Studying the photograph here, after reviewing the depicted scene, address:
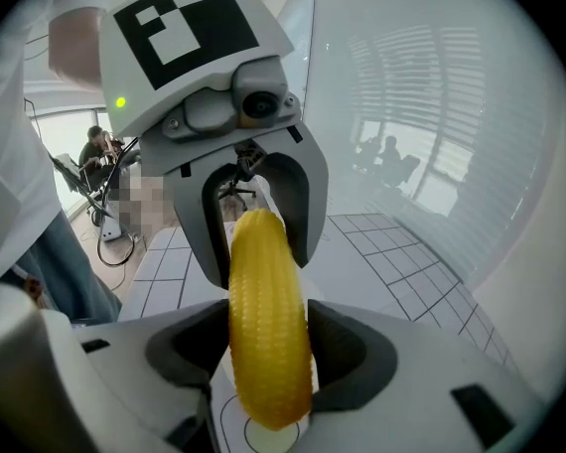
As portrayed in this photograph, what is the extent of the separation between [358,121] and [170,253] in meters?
0.696

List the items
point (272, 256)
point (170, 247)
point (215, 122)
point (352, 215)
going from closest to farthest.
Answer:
point (215, 122) → point (272, 256) → point (170, 247) → point (352, 215)

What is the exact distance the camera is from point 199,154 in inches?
2.67

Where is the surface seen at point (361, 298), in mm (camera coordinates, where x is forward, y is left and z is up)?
(184, -110, -98)

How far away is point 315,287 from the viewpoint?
7.35 inches

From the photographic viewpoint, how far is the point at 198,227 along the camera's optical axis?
7.8 cm

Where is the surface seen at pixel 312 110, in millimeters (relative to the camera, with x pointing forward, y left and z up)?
(742, -182, 671)

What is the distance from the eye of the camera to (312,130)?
0.785 meters

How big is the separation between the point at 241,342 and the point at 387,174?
0.534 meters

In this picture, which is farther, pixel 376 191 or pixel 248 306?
pixel 376 191

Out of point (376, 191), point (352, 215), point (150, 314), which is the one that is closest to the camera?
point (150, 314)

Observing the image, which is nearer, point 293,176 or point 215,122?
point 215,122

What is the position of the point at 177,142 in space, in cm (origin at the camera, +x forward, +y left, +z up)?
(6.1, 5.5, 4.5)

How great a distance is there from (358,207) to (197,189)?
582mm

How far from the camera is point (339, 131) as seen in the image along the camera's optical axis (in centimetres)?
58.1

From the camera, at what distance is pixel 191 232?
7.8 cm

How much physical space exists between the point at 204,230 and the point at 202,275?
0.470ft

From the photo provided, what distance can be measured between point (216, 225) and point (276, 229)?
4.7 cm

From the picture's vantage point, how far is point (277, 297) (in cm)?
7.6

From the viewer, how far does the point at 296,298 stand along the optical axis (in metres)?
0.081

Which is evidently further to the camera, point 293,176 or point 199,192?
point 293,176

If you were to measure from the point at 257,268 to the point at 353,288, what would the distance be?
0.567ft

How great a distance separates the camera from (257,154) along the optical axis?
0.089m
